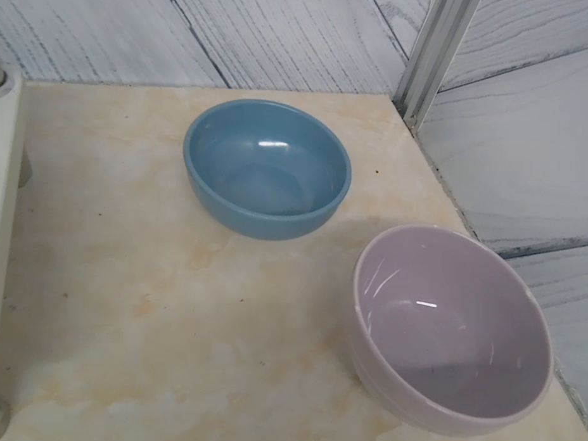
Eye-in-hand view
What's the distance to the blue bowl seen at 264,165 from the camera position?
~33.7 cm.
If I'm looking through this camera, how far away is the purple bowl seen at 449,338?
~25.4 cm.
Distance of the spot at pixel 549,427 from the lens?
~25.1 cm.
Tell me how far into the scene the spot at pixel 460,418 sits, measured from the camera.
~17.9 cm.
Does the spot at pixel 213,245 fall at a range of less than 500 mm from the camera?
Yes.
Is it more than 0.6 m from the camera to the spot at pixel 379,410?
No.
